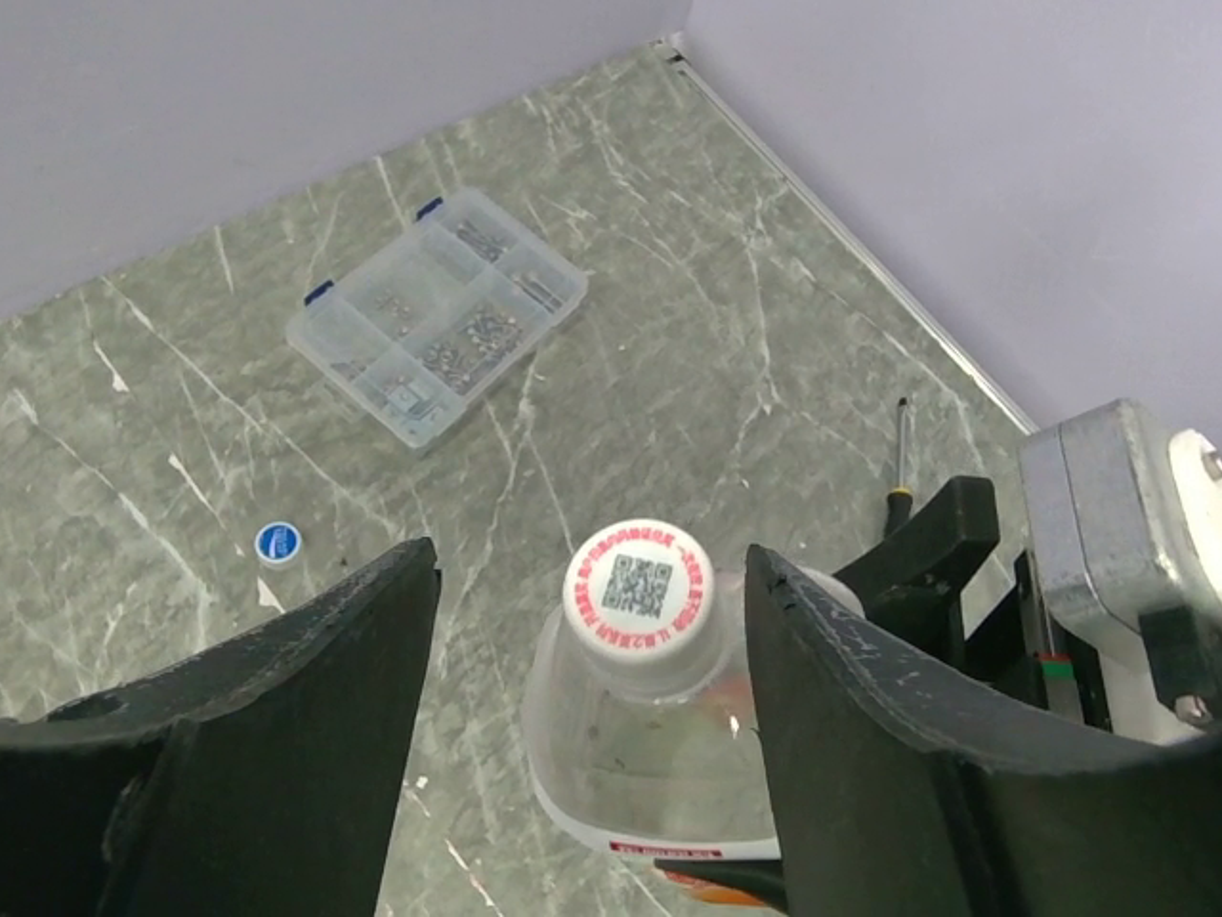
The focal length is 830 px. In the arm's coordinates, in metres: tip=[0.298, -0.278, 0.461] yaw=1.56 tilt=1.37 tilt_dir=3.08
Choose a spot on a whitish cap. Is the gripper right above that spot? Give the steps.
Whitish cap: pixel (640, 583)
Going straight down, the gripper lands at: (580, 577)
Error right in the image ~ 0.011 m
Error up in the image ~ -0.002 m
Image right, in the arm's axes = (cos(yaw), sin(yaw)) = (cos(1.56), sin(1.56)) = (0.011, 1.000)
Image up, in the arm's axes = (-sin(yaw), cos(yaw)) = (-1.000, 0.011)
Move = error right * image right + error up * image up = 0.011 * (0.011, 1.000) + (-0.002) * (-1.000, 0.011) = (0.002, 0.011) m
Target = tip + move = (0.298, -0.278) + (0.002, 0.011) = (0.300, -0.267) m
Distance to move = sqrt(0.002**2 + 0.011**2) = 0.011 m
Lined up (within 0.02 m)? 0.011 < 0.02, so yes
